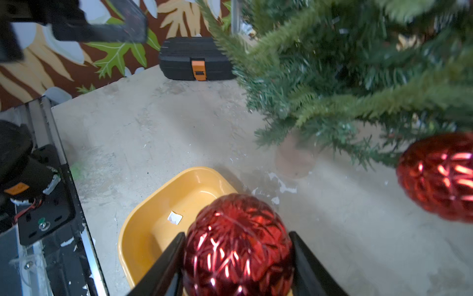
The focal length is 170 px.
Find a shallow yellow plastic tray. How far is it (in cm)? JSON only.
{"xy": [193, 189], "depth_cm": 31.2}
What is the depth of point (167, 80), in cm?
52.7
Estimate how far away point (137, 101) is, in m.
0.468
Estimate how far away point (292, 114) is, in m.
0.146
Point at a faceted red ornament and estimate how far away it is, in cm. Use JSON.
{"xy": [239, 246], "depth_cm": 7.1}
